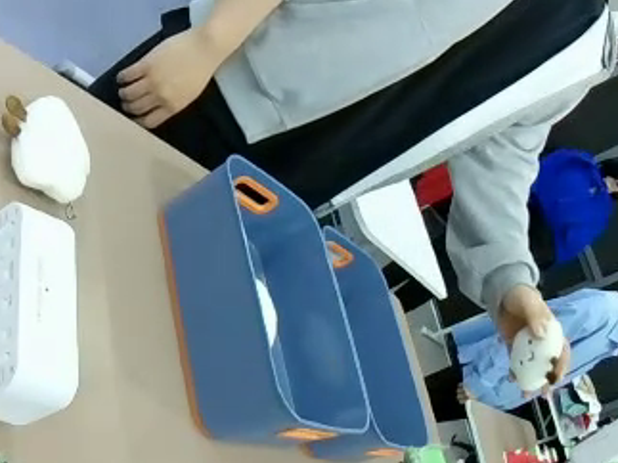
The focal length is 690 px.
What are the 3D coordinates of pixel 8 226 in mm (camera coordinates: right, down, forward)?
(-190, -5, 411)

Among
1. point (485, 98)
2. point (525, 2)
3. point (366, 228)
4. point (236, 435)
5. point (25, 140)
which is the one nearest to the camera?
point (25, 140)

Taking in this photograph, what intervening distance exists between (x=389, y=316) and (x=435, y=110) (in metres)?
0.29

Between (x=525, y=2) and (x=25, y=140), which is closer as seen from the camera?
(x=25, y=140)

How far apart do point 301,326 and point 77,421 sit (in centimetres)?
36.6

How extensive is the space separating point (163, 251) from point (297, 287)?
0.658ft

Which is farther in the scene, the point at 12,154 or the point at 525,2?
the point at 525,2

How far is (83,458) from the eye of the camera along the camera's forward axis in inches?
18.08

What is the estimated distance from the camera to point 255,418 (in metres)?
0.58

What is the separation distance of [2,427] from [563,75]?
747mm

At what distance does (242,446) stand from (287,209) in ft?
0.93

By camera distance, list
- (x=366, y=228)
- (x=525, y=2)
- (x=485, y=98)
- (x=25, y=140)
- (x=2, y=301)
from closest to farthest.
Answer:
(x=2, y=301) < (x=25, y=140) < (x=525, y=2) < (x=485, y=98) < (x=366, y=228)

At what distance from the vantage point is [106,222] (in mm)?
607

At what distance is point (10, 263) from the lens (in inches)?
15.52

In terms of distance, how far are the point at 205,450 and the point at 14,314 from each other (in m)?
0.28

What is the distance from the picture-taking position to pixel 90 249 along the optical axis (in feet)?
1.88

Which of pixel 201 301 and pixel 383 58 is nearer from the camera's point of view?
pixel 201 301

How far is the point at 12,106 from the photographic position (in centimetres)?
51.6

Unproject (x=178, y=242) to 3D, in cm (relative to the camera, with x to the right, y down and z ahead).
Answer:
(-12.6, 1.0, 66.9)

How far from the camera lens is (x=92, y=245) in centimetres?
57.4

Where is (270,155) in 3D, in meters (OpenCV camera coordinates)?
(-0.050, -0.101, 0.920)

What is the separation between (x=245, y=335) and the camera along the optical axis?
0.59 meters

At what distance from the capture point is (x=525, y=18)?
2.561ft
